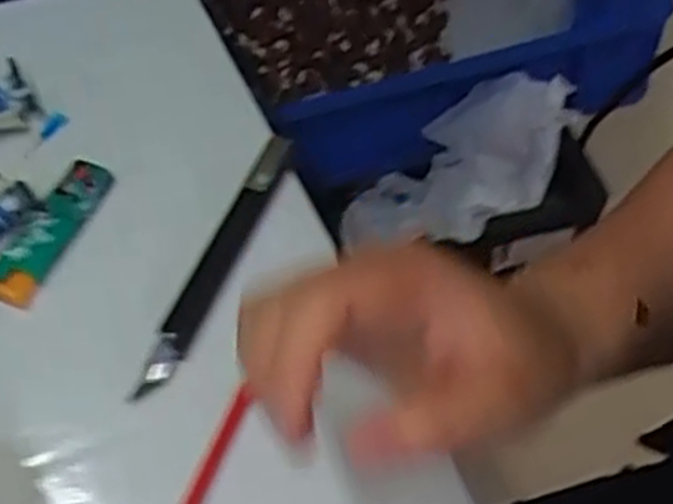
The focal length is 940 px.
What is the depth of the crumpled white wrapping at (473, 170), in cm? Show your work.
Edge pixels: (346, 248), (561, 75)
Physical size ≈ 27.1 cm
Size in pixels = √((561 - 346)² + (248 - 75)²) = 276 px
Depth = focal length × physical size / size in pixels = 940 × 27.1 / 276 = 92.3 cm
